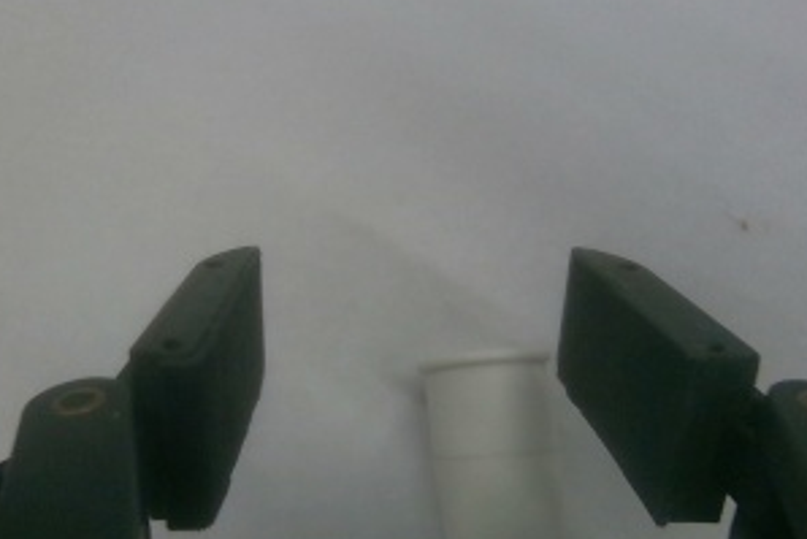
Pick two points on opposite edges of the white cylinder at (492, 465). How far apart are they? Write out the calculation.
Physical size ≈ 2.1 cm
Edges: (435, 471), (551, 460)
Size in pixels = sqrt((551 - 435)^2 + (471 - 460)^2) = 117 px
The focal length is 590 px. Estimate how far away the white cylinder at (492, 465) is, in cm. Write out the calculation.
Distance = focal length * physical size / size in pixels = 590 * 2.1 / 117 = 10.6 cm
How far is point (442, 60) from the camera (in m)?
0.156
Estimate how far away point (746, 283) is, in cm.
13.3
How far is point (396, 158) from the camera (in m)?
0.149
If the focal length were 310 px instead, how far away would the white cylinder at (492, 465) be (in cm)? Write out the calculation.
Distance = focal length * physical size / size in pixels = 310 * 2.1 / 117 = 5.6 cm
